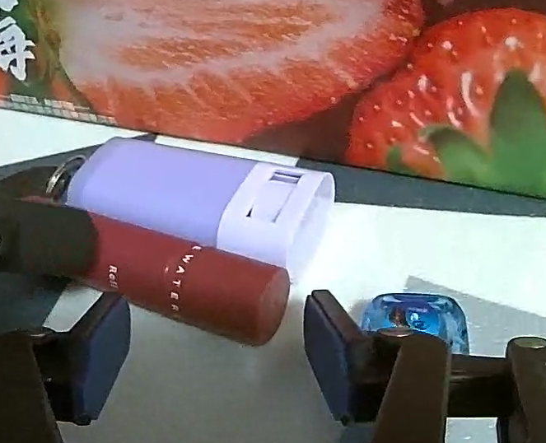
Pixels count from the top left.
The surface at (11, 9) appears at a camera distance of 24.1 cm.
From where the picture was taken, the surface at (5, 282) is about 20.8 cm away.
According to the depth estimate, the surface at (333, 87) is 20.8 cm from the camera.
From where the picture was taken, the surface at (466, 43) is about 17.7 cm away.
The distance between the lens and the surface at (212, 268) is 17.3 cm.
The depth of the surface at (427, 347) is 9.3 cm.
